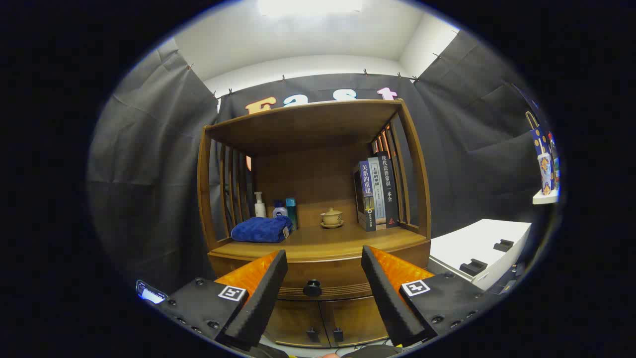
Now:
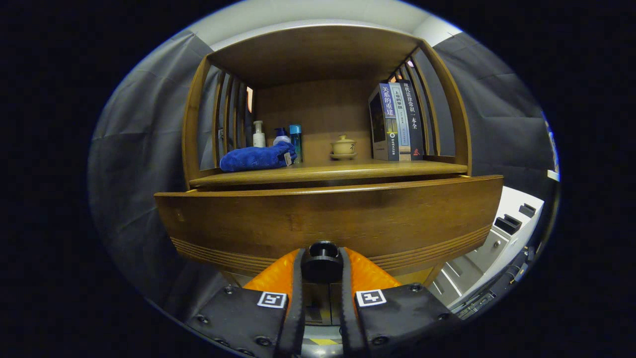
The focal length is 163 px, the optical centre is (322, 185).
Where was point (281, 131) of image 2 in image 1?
[279, 203]
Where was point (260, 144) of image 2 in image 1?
[262, 213]
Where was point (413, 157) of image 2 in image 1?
[388, 226]
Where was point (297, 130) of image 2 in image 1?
[292, 203]
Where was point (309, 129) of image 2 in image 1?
[302, 198]
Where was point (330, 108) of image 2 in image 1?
[319, 177]
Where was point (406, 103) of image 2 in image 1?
[383, 177]
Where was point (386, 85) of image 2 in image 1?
[365, 163]
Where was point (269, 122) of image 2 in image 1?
[267, 190]
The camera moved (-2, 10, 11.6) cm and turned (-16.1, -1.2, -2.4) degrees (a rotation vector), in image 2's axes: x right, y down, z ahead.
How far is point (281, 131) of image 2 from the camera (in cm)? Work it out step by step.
In image 1: (279, 203)
Lens distortion: too large to triangulate
Depth by eye ~ 50.8 cm
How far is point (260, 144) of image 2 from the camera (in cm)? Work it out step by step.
In image 1: (262, 213)
Lens distortion: too large to triangulate
Depth by eye ~ 52.8 cm
